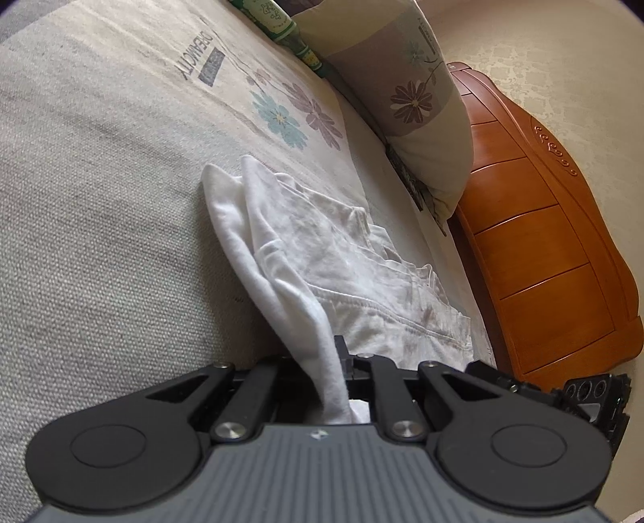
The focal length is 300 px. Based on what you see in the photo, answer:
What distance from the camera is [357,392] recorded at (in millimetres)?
101

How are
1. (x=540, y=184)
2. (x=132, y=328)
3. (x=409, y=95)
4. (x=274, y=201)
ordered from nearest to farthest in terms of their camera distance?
(x=132, y=328) < (x=274, y=201) < (x=409, y=95) < (x=540, y=184)

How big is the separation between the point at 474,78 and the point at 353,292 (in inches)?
69.82

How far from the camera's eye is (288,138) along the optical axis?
246 millimetres

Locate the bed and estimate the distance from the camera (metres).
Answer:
(100,221), 0.084 metres

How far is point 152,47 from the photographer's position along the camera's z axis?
0.438 ft

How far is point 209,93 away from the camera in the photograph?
0.172 m

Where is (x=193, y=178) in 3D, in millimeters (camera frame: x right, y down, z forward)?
(-60, -44, 130)

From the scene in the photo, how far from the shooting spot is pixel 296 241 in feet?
0.525

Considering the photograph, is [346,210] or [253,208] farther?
[346,210]

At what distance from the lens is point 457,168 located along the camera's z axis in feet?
2.290

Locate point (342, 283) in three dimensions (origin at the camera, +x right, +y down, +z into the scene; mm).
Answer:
(14, 7, 183)

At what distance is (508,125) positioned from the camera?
1.068m

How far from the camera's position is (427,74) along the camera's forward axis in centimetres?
51.2

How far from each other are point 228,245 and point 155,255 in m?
0.030

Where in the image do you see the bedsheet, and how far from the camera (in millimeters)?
[100,201], 85 millimeters

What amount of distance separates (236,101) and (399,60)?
45.1 cm

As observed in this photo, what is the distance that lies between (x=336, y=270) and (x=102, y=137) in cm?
14.7
